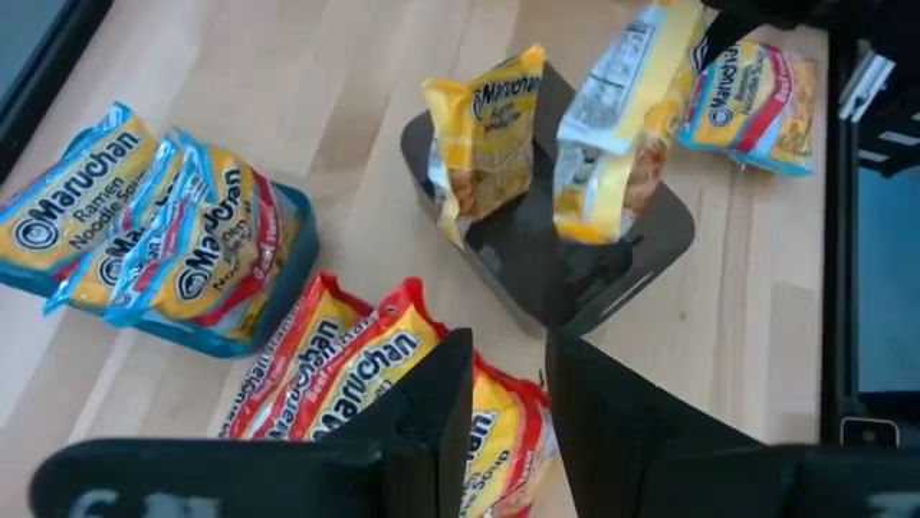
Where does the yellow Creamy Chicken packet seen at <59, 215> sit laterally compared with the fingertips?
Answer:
10.9 inches left
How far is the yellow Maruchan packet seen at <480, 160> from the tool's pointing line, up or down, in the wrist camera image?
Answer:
0.5 inches up
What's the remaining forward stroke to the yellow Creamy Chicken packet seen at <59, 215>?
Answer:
7.8 inches
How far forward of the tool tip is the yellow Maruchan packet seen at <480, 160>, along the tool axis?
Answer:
8.8 inches
